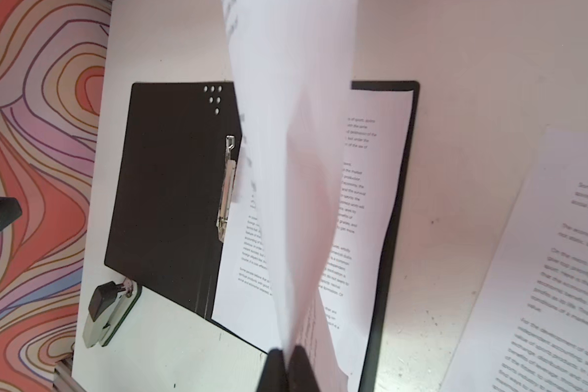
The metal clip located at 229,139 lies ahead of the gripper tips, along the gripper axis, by thirty-six centimetres.
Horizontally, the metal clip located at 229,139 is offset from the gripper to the left.
